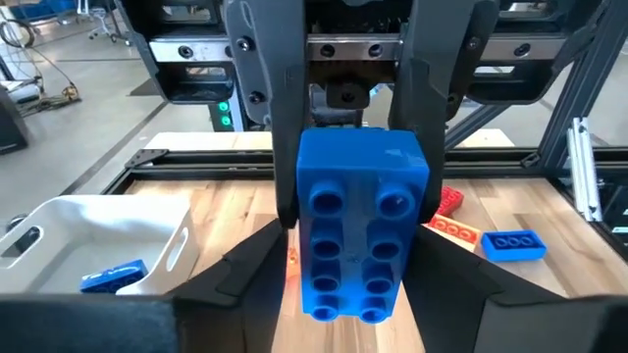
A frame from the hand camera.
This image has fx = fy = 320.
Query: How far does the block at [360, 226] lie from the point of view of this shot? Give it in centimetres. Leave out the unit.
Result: 9
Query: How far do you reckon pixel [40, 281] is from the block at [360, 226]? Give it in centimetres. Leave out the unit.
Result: 46
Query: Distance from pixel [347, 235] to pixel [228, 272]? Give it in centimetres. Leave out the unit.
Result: 3
